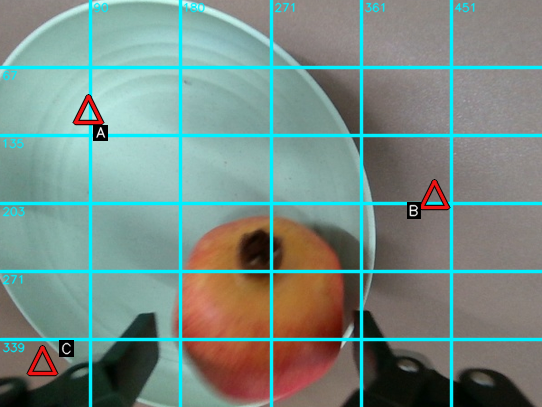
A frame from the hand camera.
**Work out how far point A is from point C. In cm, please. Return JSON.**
{"estimate_cm": 19.7}

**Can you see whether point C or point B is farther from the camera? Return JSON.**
{"estimate": "point C"}

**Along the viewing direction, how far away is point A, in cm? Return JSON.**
{"estimate_cm": 19.4}

